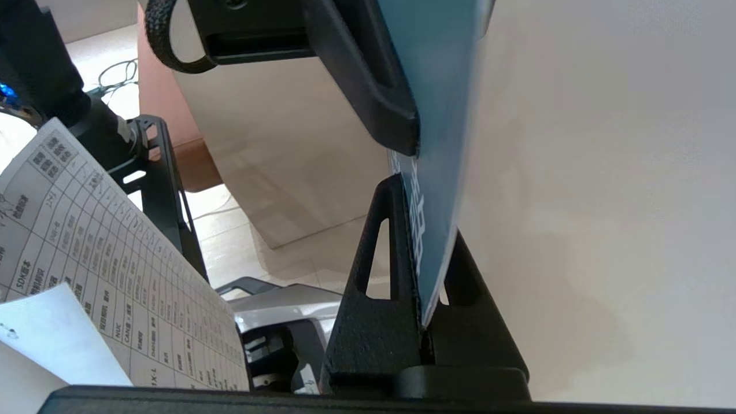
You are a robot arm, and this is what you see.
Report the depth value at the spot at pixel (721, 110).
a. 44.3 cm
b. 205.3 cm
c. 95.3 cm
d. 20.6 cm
d.
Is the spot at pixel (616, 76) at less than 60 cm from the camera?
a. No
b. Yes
b.
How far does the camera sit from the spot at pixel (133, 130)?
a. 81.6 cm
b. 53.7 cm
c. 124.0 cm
b.
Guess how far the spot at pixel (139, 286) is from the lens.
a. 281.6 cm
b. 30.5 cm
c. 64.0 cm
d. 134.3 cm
b.
